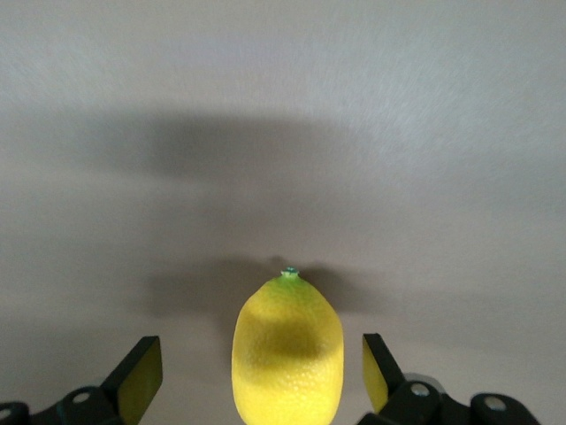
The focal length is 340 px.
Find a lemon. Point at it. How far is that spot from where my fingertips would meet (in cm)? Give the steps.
Where the fingertips would meet: pixel (262, 338), depth ≈ 16.4 cm
Lemon: pixel (287, 347), depth ≈ 15.0 cm
Ahead = object depth − fingertip depth = 15.0 − 16.4 = -1.4 cm
Right of the fingertips ≈ 1.2 cm
Down from the fingertips ≈ -0.1 cm
Total distance = √(ahead² + right² + down²) = √((-1.4)² + 1.2² + (-0.1)²) = 1.8 cm
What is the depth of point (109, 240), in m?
0.205
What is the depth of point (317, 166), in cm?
18.6
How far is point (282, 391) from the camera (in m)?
0.146
